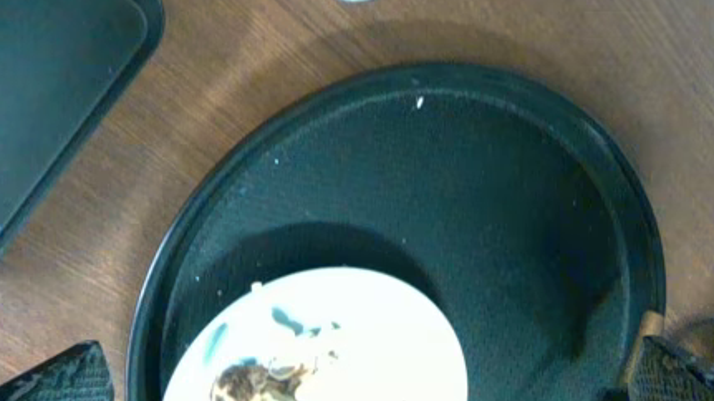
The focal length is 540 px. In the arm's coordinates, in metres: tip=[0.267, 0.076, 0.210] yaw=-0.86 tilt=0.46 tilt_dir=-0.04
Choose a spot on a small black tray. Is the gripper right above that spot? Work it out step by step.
Small black tray: pixel (434, 176)
Where the gripper would land: (250, 191)
Offset right in the picture ~ 0.114 m
Offset up in the picture ~ 0.005 m
Picture right, in the arm's axes = (cos(yaw), sin(yaw)) = (cos(-0.86), sin(-0.86)) = (0.652, -0.758)
Picture up, in the arm's axes = (-sin(yaw), cos(yaw)) = (0.758, 0.652)
Move = offset right * picture right + offset up * picture up = 0.114 * (0.652, -0.758) + 0.005 * (0.758, 0.652) = (0.078, -0.083) m
Target = tip + move = (0.267, 0.076) + (0.078, -0.083) = (0.345, -0.007) m
Length of the move = sqrt(0.078**2 + (-0.083)**2) = 0.114 m
Lined up (within 0.02 m)? 0.114 >= 0.02, so no
